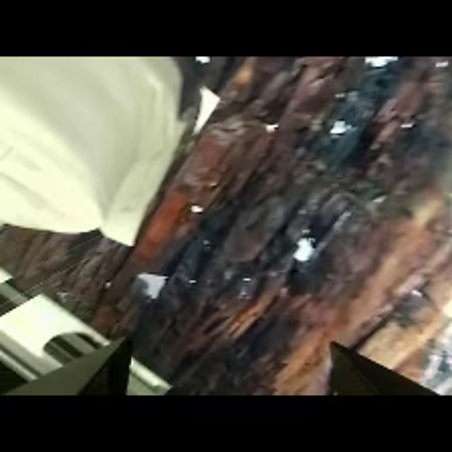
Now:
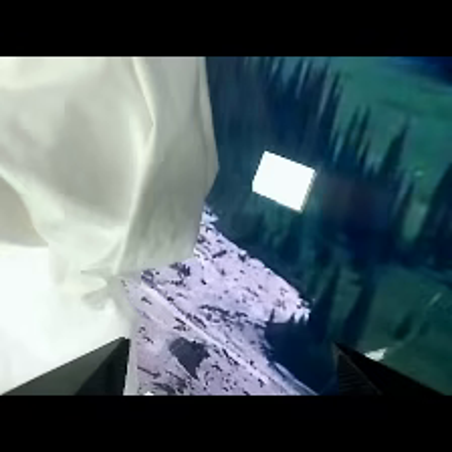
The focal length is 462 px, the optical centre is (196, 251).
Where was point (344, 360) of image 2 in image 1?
on the gripper
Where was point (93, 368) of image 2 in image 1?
on the gripper
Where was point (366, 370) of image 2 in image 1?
on the gripper
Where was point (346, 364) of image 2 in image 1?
on the gripper
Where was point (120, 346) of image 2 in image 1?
on the gripper
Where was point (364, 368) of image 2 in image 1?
on the gripper
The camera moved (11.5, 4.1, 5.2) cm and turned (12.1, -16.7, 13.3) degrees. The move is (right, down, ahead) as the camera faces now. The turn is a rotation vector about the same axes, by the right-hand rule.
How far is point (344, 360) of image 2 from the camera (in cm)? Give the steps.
In image 1: it moves with the camera, so can't triangulate
Depth by eye ≈ 14.9 cm
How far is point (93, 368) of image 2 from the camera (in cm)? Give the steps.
In image 1: it moves with the camera, so can't triangulate
Depth by eye ≈ 13.2 cm
